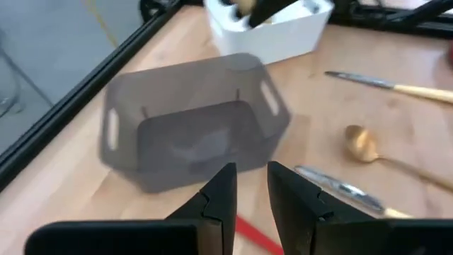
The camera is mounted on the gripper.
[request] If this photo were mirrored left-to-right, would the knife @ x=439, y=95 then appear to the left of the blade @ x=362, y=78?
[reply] yes
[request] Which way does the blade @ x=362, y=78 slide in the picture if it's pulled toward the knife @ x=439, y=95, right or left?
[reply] right
